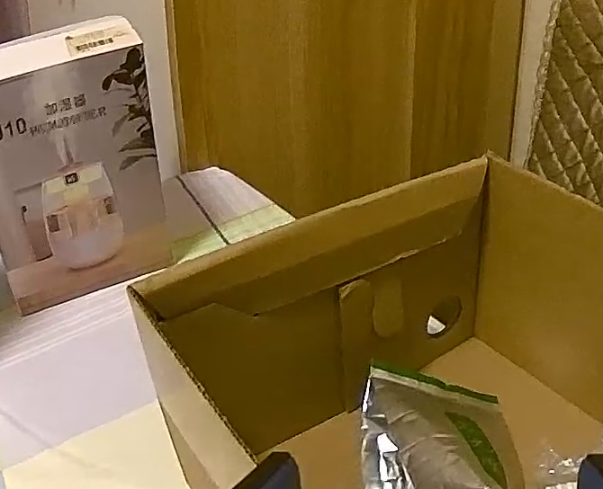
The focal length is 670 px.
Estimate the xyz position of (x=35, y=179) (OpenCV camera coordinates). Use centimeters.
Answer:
(-18.9, -4.8, 44.9)

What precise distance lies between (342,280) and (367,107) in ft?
1.595

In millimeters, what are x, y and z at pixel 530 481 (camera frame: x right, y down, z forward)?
(118, 125, 323)

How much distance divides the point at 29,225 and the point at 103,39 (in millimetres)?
139

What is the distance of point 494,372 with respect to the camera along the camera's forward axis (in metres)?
0.396

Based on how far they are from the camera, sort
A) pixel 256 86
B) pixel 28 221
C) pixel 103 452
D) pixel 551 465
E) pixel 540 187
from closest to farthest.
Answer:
pixel 551 465 → pixel 540 187 → pixel 103 452 → pixel 28 221 → pixel 256 86

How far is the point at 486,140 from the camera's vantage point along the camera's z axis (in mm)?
934

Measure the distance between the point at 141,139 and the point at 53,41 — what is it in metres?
0.101

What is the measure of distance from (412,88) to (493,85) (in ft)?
0.515

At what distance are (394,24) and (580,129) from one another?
260 mm

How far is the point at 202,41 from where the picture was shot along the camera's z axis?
633mm

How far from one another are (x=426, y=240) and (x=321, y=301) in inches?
2.65

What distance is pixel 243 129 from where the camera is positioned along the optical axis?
69.9cm

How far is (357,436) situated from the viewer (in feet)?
1.186

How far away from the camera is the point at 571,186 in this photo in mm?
795

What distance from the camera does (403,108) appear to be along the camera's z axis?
2.670 feet

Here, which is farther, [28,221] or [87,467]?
[28,221]

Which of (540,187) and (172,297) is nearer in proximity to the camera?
(172,297)

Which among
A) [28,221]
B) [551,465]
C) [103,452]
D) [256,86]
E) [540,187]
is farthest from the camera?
[256,86]

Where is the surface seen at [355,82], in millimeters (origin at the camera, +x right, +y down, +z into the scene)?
(58, -187, 758)

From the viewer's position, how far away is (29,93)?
421 mm

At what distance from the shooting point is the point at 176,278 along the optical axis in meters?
0.283

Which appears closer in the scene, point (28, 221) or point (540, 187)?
point (540, 187)
